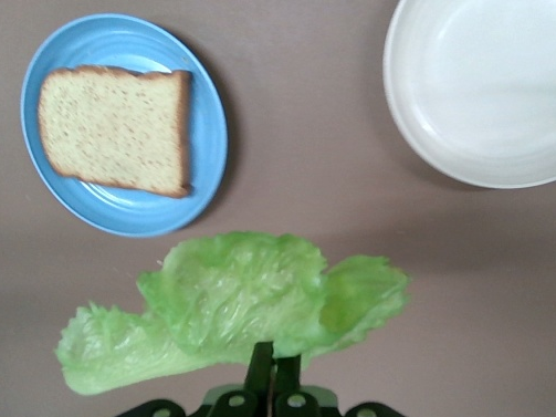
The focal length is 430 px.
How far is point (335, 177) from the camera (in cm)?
39.3
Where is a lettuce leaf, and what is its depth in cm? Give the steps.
Position in the image: (228, 292)
Endpoints: (67, 327), (407, 276)
Apparent size = √((407 - 67)² + (327 - 276)²) = 344 px
True size ≈ 13.6 cm
Distance = focal length × true size / apparent size = 430 × 13.6 / 344 = 17.0 cm
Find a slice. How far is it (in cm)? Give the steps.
Position in the image: (112, 123)
Endpoints: (111, 186), (118, 67)
Apparent size = √((118 - 111)² + (186 - 67)²) = 119 px
True size ≈ 10.8 cm
Distance = focal length × true size / apparent size = 430 × 10.8 / 119 = 39.0 cm
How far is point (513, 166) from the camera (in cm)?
35.3
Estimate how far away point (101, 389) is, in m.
0.163
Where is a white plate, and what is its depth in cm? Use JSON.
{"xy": [522, 51], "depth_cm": 33.5}
